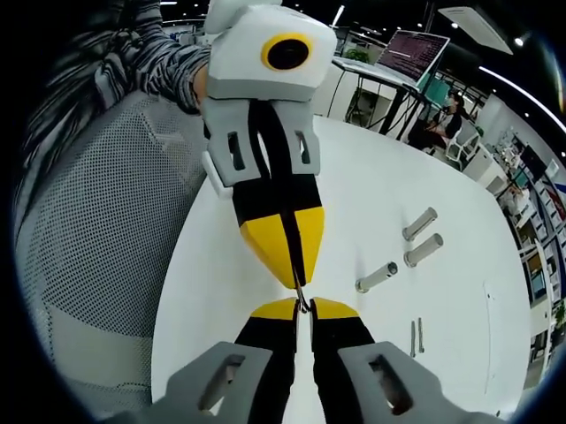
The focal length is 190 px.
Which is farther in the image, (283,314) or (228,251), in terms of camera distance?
(228,251)

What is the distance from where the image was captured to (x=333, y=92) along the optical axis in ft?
4.400

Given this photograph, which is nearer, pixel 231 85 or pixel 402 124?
pixel 231 85

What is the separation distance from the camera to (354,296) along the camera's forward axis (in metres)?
0.194

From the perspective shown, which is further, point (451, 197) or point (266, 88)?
point (451, 197)

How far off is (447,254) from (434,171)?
0.966ft

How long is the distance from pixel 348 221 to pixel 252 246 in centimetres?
18.5

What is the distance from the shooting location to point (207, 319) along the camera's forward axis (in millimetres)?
152

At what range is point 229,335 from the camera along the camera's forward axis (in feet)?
0.485

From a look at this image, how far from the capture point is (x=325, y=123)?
42.8 cm

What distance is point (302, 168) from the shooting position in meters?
0.118

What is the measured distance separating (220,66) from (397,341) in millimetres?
299

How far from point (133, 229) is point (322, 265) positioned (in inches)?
8.94

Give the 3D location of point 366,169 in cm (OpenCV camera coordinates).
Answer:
(14.1, -9.2, 34.1)

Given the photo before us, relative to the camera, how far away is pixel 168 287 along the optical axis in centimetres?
15.9

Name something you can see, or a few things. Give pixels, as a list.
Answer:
- mesh chair (97, 221)

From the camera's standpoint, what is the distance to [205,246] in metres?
0.197

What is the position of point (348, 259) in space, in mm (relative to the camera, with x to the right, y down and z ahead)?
(67, 53, 221)
